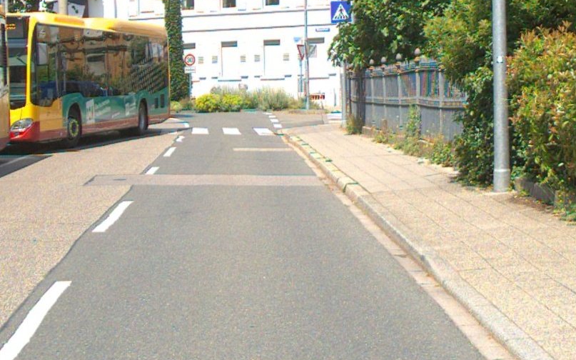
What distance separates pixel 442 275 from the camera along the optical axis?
9.24 m

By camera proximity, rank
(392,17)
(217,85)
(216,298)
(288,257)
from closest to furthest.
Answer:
(216,298), (288,257), (392,17), (217,85)

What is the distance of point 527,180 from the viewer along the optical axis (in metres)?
13.3

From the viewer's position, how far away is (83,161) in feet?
73.9

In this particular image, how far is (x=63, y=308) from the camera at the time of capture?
7.97m

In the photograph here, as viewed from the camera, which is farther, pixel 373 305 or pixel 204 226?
pixel 204 226

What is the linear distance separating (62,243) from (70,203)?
3.60 meters

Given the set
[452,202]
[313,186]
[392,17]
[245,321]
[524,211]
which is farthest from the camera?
[392,17]

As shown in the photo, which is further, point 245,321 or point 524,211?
point 524,211

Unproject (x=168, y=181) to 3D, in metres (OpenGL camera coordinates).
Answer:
(-1.87, -0.01, -18.08)

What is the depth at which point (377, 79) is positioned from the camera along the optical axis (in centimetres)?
2604

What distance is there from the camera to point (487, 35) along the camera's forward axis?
1415cm

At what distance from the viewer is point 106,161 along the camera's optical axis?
22462 millimetres

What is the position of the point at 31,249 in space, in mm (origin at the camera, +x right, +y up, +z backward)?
(-2394, -617, -10734)

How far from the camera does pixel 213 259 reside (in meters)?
10.1

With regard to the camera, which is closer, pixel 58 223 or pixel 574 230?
pixel 574 230

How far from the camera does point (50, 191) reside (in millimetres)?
16355

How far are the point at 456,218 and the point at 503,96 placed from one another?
7.44 ft

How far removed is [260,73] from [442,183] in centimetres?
4878

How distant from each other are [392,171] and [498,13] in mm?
4639

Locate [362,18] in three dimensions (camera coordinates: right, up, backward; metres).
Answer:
(1.87, 3.84, -28.81)

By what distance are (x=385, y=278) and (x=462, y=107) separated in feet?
27.0

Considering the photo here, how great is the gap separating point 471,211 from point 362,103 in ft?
53.5
